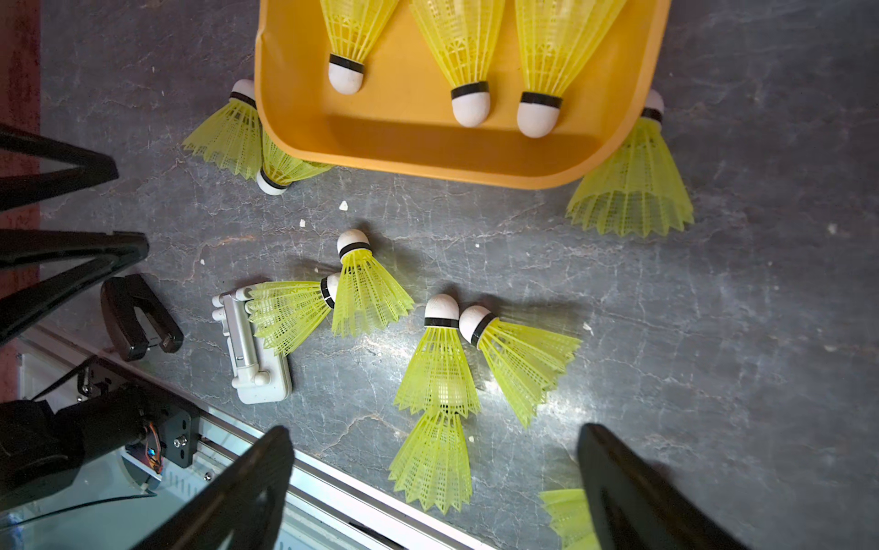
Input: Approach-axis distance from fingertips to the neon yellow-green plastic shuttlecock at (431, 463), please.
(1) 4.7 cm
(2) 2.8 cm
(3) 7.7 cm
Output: 3
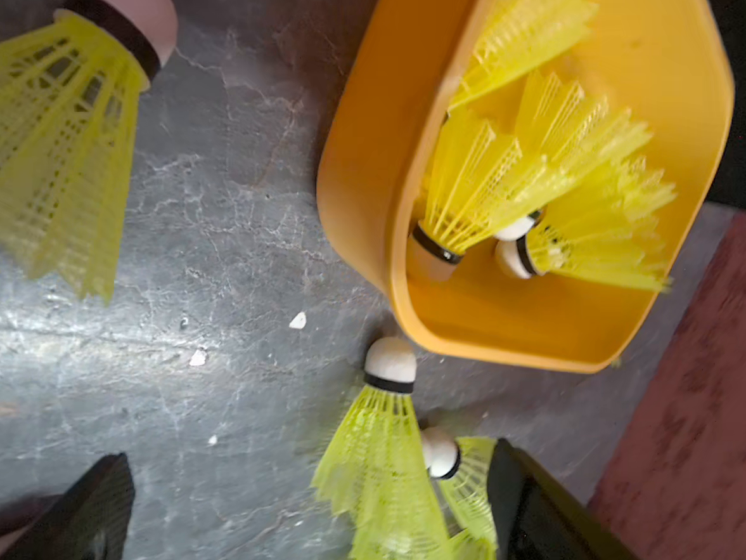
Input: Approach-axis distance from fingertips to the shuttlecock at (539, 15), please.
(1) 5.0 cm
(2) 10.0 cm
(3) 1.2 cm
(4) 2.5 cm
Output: 2
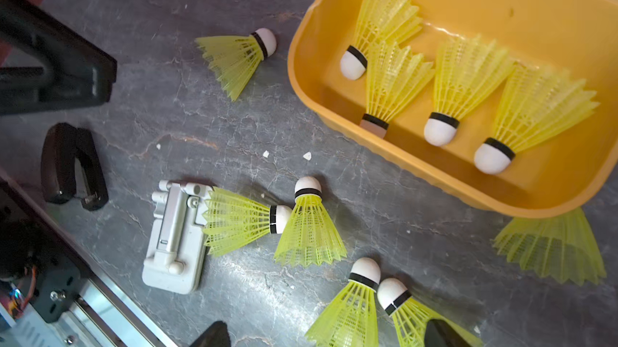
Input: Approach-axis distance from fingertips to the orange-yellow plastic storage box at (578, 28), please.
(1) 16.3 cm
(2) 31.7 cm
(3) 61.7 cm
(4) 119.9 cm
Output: 1
